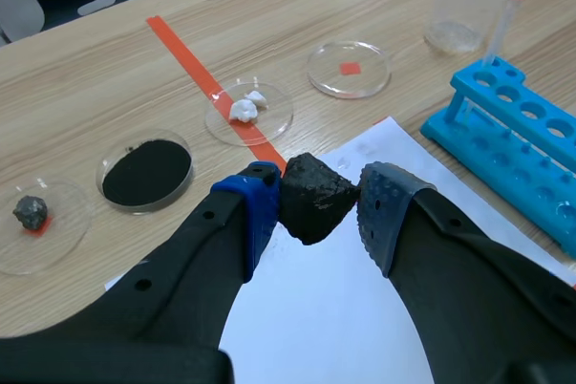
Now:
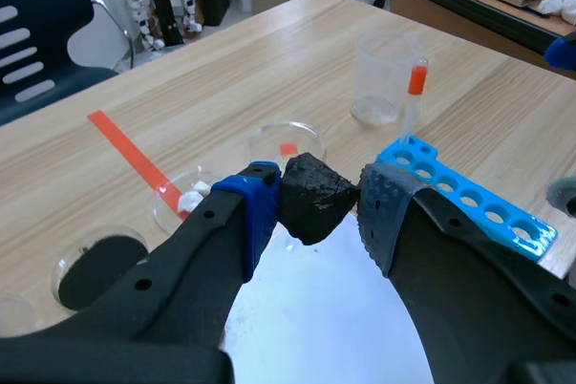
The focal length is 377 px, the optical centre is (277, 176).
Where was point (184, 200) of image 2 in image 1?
[237, 107]
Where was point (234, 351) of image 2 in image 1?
[274, 257]
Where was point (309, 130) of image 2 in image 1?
[376, 51]
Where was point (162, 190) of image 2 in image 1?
[215, 97]
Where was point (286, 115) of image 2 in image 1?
[352, 34]
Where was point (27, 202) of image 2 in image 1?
[83, 97]
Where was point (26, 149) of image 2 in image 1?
[85, 47]
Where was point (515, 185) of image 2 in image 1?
out of view
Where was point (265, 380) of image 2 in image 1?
[302, 289]
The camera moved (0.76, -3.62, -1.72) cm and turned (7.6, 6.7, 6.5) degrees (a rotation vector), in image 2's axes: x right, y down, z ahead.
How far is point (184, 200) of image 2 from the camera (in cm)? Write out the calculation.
Same point in image 1: (237, 107)
Lens distortion: small
With the camera's turn undone = (237, 107) rotated by (-7.6, -6.7, -6.5) degrees = (188, 164)
Shift in y = 164 − 200 = -36 px
Pixels from centre = 164 − 176 = -12 px
Depth = (focal length × move down − pixels from centre × move ahead) / shift = (377 × (-3.62) − (-12) × (-1.72)) / (-36) = (-1364.74 − 20.64) / (-36) = -1385.38 / (-36) = 38.5 cm
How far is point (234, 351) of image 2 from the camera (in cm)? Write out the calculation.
Same point in image 1: (274, 257)
Lens distortion: small
With the camera's turn undone = (274, 257) rotated by (-7.6, -6.7, -6.5) degrees = (241, 314)
Shift in y = 314 − 351 = -37 px
Pixels from centre = 314 − 176 = 138 px
Depth = (focal length × move down − pixels from centre × move ahead) / shift = (377 × (-3.62) − 138 × (-1.72)) / (-37) = (-1364.74 − (-237.36)) / (-37) = -1127.38 / (-37) = 30.5 cm
